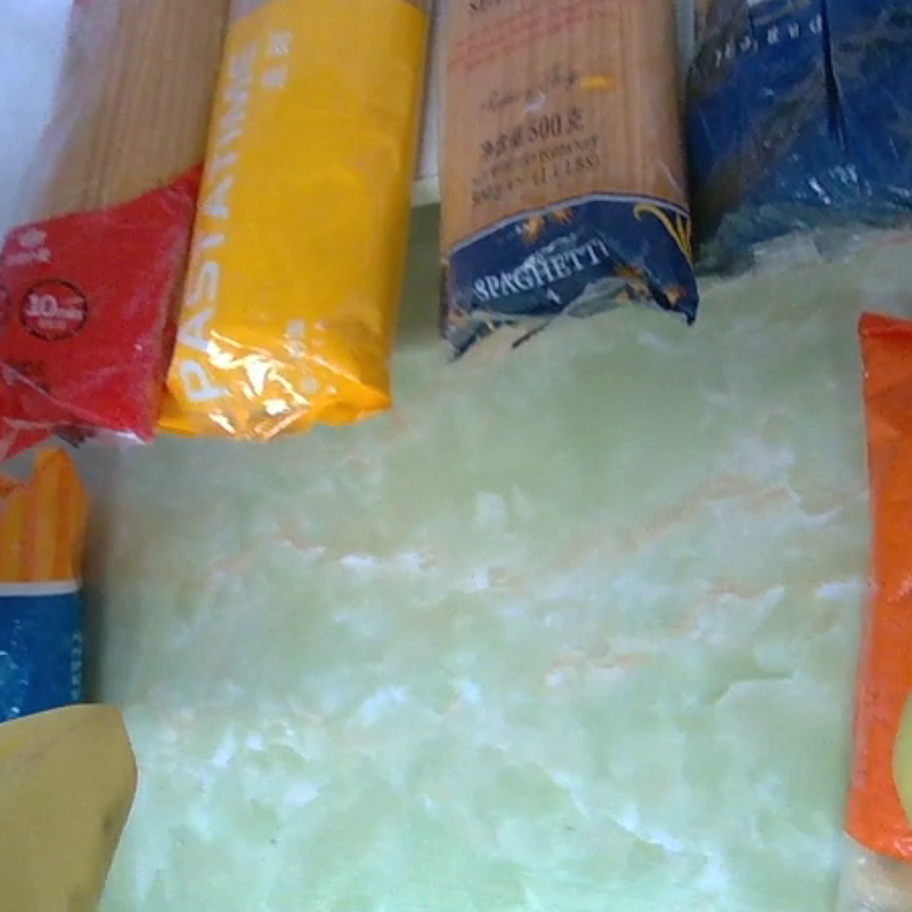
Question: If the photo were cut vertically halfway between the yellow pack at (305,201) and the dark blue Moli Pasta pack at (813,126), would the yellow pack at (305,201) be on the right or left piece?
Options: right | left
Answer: left

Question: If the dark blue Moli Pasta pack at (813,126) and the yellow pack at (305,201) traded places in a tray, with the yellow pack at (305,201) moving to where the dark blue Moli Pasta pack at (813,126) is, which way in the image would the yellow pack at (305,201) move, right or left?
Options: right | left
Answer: right

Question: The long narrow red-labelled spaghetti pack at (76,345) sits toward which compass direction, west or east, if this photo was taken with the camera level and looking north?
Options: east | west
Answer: west

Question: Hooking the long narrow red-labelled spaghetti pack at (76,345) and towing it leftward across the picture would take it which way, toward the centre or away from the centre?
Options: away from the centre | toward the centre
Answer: away from the centre

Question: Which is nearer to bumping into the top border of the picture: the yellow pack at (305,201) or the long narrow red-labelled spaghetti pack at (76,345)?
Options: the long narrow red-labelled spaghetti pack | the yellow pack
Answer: the yellow pack

